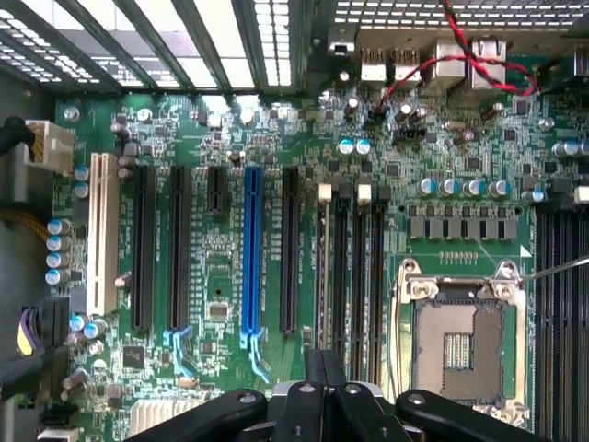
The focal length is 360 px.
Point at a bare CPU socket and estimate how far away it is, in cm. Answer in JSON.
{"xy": [457, 344], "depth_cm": 20.5}
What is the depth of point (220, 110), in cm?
20.9
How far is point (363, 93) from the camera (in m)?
0.207
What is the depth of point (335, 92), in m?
0.209
